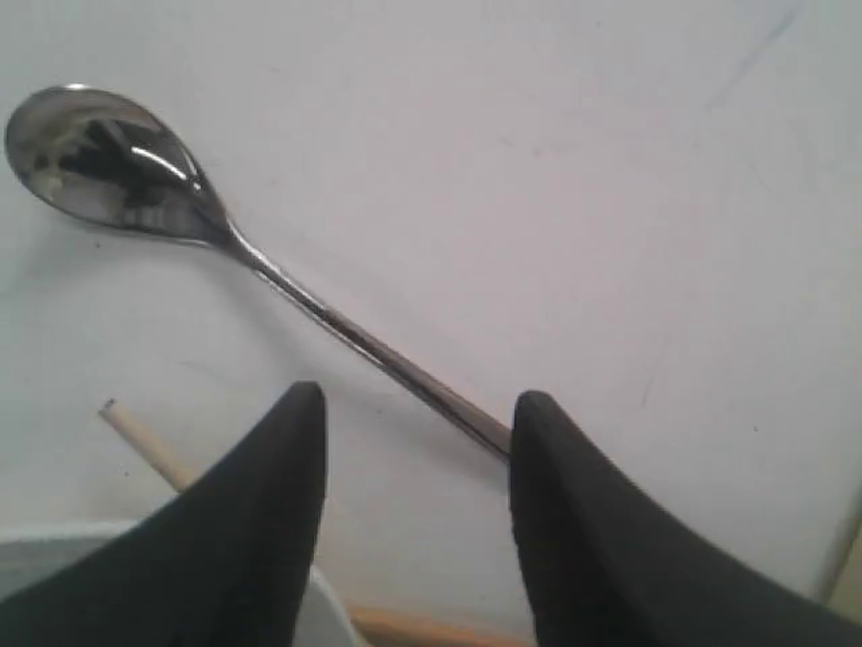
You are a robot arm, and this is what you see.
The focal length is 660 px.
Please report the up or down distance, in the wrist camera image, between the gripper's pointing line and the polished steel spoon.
up by 49 millimetres
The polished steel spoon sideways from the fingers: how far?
left by 75 millimetres
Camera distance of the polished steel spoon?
152 millimetres
